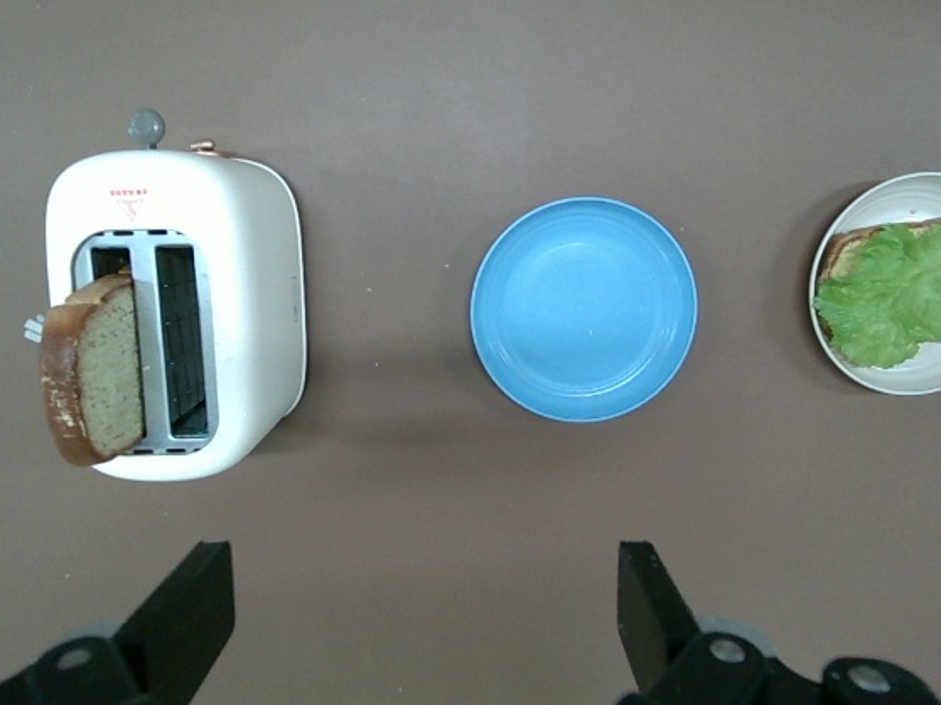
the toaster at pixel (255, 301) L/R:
left
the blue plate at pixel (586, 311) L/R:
right
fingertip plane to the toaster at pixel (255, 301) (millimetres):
282
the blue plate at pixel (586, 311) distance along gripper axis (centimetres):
42.6
